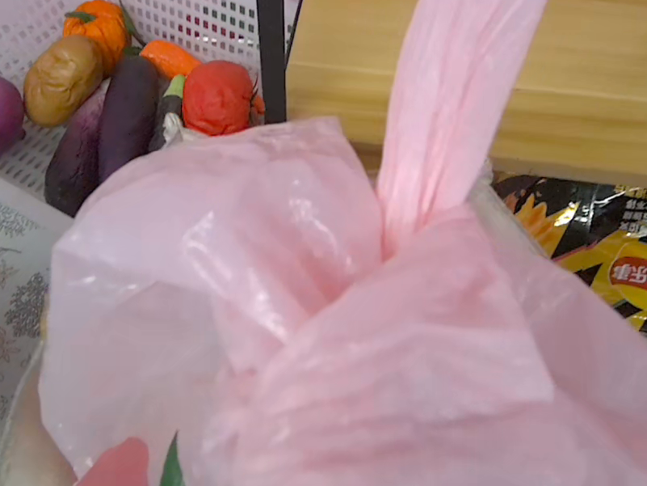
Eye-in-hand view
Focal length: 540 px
Point (98, 23) is farther from the camera than point (56, 301) by 37.6cm.
From the look of it, point (132, 111) is 46.3cm from the camera.
From the look of it, the black-and-yellow packet near (631, 260) is 36.1cm from the camera.
The distance between the camera and point (7, 369) comes out to 41.2cm.
Depth-wise, of point (185, 96) and point (39, 206), the nearer is point (39, 206).
